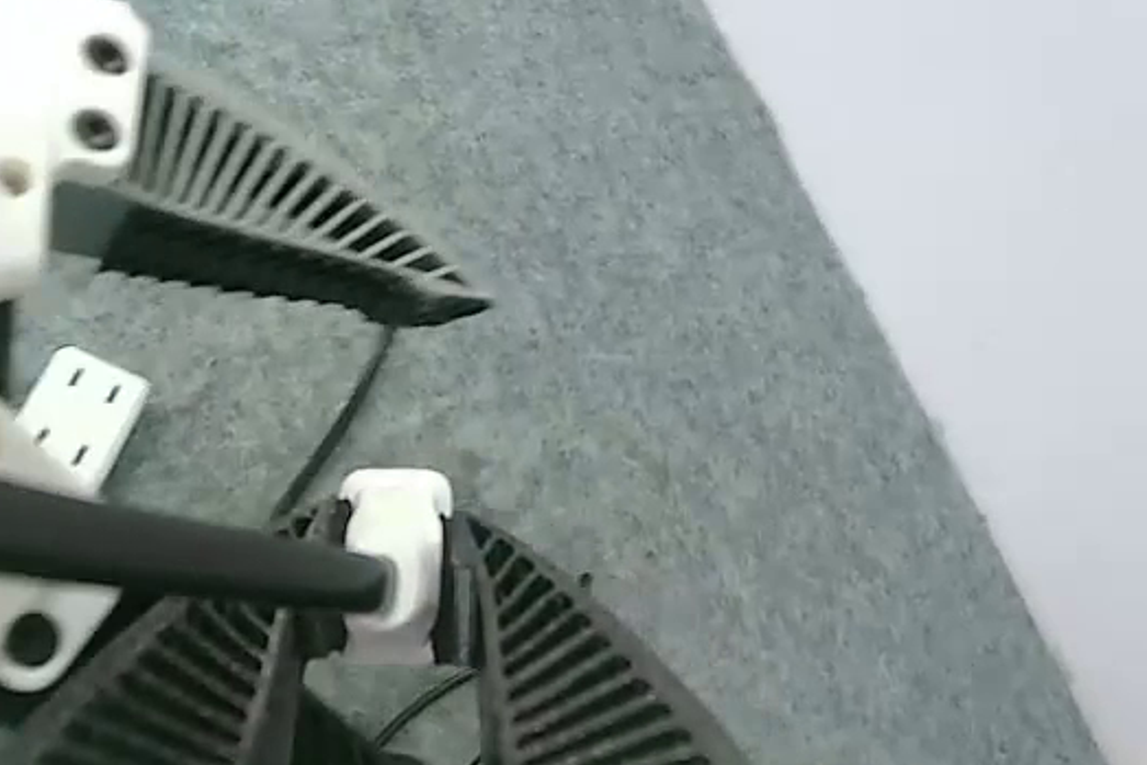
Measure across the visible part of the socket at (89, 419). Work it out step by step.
Physical size ≈ 3.1 cm
Edge pixels: (31, 387), (125, 439)
Size in pixels = √((125 − 31)² + (439 − 387)²) = 107 px
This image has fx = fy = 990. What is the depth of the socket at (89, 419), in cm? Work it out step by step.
Depth = focal length × physical size ÷ size in pixels = 990 × 3.1 ÷ 107 = 28.7 cm
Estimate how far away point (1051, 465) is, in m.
0.447
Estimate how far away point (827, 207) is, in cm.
51.1
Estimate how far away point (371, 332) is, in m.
0.372
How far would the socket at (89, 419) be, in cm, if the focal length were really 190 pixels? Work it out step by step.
Depth = focal length × physical size ÷ size in pixels = 190 × 3.1 ÷ 107 = 5.5 cm
